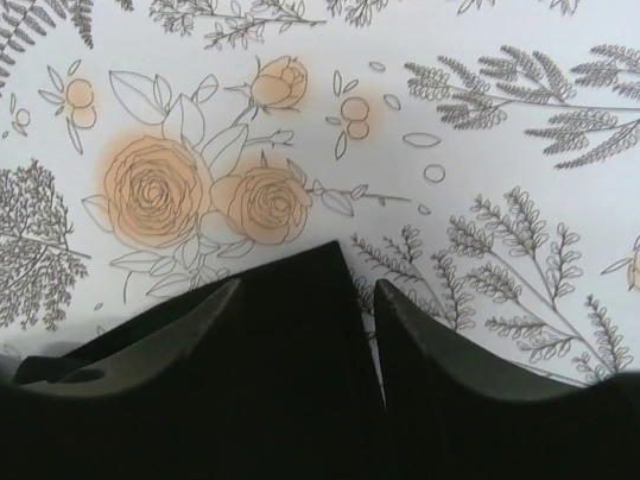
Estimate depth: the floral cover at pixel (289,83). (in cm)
15.0cm
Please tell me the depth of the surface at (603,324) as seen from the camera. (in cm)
14.4cm
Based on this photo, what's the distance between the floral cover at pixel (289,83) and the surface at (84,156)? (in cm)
7.8cm
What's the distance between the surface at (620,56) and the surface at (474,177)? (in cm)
5.4cm
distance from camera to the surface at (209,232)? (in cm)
15.9cm
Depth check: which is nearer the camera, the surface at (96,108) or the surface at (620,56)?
The surface at (620,56)
